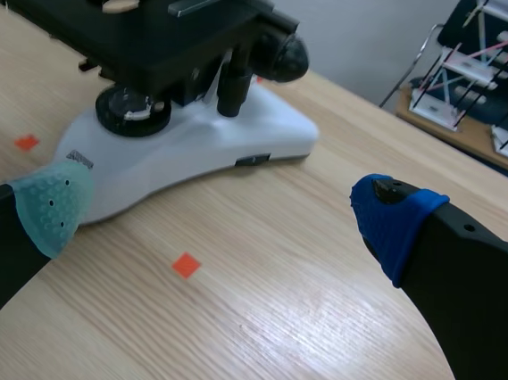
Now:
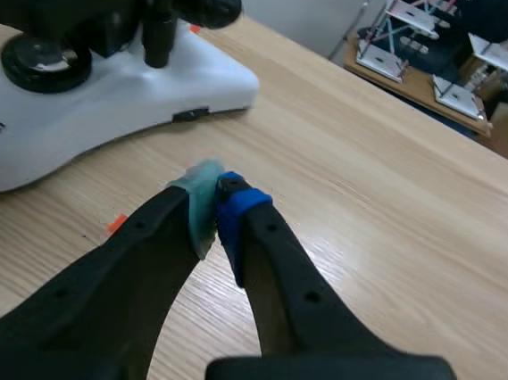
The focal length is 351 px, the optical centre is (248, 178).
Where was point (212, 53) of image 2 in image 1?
[276, 104]
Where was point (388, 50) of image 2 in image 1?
[443, 100]
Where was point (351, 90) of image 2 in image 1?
[409, 141]
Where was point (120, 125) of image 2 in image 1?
[190, 168]
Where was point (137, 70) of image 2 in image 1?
[209, 118]
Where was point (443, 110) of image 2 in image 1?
[503, 161]
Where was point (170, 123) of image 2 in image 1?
[233, 167]
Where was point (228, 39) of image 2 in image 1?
[289, 90]
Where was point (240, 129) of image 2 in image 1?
[298, 176]
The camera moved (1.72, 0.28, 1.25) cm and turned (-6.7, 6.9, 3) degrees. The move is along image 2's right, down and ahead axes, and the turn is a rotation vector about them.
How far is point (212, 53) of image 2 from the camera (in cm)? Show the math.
Match in image 1: (276, 104)
Lens distortion: small
With the camera's turn undone = (276, 104) rotated by (6.7, -6.9, -3) degrees = (229, 60)
Parallax in x = 229 − 212 = 17 px
Pixels from centre = 229 − 248 = -19 px
Depth = (focal length × move right − pixels from centre × move ahead) ÷ parallax = (351 × 1.72 − (-19) × 1.25) ÷ 17 = (603.72 − (-23.75)) ÷ 17 = 627.47 ÷ 17 = 36.9 cm
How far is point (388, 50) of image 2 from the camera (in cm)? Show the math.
Match in image 1: (443, 100)
Lens distortion: small
With the camera's turn undone = (443, 100) rotated by (6.7, -6.9, -3) degrees = (391, 52)
Parallax in x = 391 − 388 = 3 px, too small to triangulate
Depth ≈ 114.5 cm
